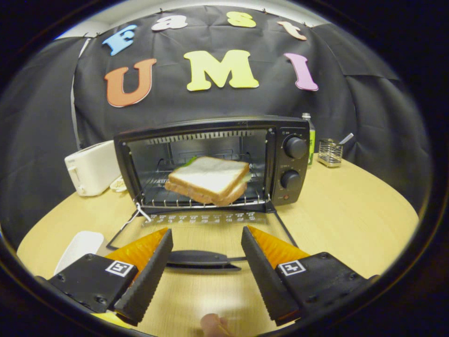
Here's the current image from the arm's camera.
### Do you know how wide the sandwich at pixel (211, 179) is? Use meters.
Approximately 0.128 m.

### From the camera's point of view, which is nearer: the sandwich at pixel (211, 179) or the toaster oven at pixel (242, 146)?
The sandwich.

### What's the distance to the white pop-up toaster at pixel (93, 166) from the camera position? Use meters.
Approximately 0.370 m.

